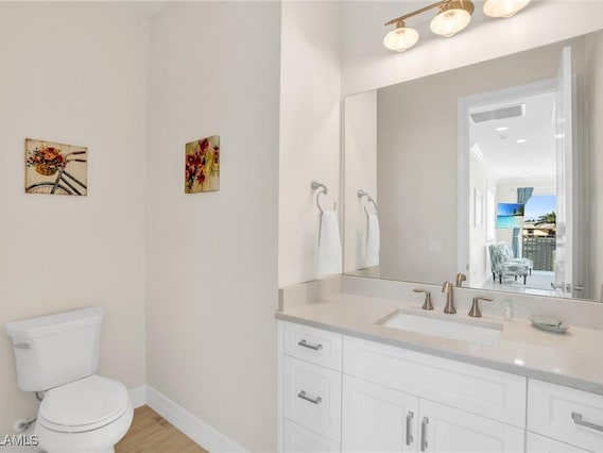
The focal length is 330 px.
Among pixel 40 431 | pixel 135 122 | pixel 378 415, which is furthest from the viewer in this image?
pixel 135 122

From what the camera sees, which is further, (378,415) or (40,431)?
(40,431)

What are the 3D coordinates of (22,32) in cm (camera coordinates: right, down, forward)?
(-159, -111, 189)

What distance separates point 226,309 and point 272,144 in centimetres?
96

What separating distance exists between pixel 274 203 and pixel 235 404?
114 centimetres

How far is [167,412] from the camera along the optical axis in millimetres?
2242

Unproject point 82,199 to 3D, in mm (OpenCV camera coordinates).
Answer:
(-1420, -175, 2140)

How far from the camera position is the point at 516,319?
1431 millimetres

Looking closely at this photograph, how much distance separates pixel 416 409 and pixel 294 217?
1.00 m

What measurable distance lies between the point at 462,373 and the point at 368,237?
95cm

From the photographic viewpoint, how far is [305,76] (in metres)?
1.79

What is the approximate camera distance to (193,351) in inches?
82.0

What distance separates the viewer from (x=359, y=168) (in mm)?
2024

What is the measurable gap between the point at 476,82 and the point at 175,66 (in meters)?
1.87

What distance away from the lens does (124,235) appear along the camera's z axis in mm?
2355

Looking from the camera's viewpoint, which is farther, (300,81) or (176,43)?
(176,43)

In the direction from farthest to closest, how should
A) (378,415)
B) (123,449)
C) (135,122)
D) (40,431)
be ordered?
(135,122)
(123,449)
(40,431)
(378,415)

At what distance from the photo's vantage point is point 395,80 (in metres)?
1.83

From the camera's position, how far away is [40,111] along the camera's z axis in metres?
1.96

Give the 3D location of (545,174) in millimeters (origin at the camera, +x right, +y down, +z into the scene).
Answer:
(1076, -227, 1436)

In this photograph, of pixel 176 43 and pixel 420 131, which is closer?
pixel 420 131

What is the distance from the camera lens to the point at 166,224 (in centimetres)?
230

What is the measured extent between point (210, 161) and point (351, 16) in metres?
1.24
